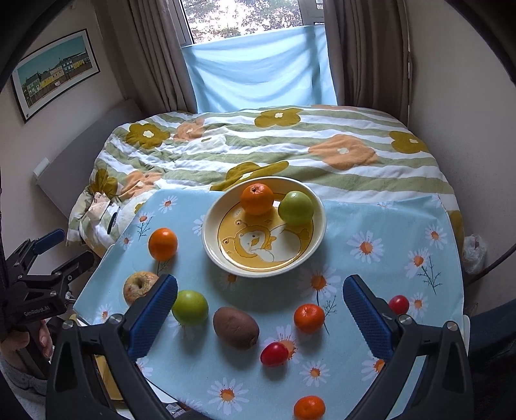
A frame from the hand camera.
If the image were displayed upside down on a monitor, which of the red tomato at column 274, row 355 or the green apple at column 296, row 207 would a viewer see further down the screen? the green apple
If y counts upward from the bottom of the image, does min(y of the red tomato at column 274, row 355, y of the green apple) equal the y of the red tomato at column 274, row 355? yes
